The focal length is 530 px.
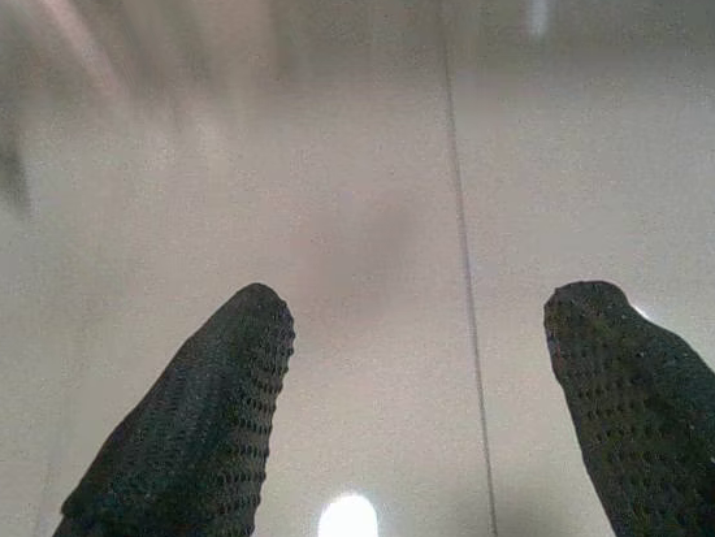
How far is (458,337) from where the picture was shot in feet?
2.45

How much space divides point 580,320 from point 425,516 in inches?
24.58

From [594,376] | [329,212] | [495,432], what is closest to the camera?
[594,376]

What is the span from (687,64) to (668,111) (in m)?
0.13

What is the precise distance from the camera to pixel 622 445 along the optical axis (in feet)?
0.24

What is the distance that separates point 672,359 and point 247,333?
62 mm

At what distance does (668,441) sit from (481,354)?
686 mm

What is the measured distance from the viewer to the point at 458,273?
79.9 cm

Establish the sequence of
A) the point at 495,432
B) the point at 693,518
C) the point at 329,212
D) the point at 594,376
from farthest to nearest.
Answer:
1. the point at 329,212
2. the point at 495,432
3. the point at 594,376
4. the point at 693,518

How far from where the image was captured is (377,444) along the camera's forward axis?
0.69 meters

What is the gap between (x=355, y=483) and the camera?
66.8cm

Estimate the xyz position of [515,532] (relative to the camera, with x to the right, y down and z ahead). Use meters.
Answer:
(0.187, 0.314, 0.607)

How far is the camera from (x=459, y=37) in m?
1.07

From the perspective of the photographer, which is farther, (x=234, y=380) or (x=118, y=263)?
(x=118, y=263)

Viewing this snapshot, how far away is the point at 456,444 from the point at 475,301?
21.1 cm

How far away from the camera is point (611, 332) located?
0.08 meters

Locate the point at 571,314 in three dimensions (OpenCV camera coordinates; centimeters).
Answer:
(3.8, 0.8, 9.0)

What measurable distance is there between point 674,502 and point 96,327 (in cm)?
92.2

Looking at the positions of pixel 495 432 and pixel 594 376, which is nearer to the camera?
pixel 594 376

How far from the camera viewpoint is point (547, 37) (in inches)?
40.50

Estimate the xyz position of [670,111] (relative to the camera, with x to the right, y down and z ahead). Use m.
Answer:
(0.546, -0.275, 0.890)

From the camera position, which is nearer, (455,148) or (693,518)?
(693,518)

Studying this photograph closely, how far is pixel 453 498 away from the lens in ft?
2.10
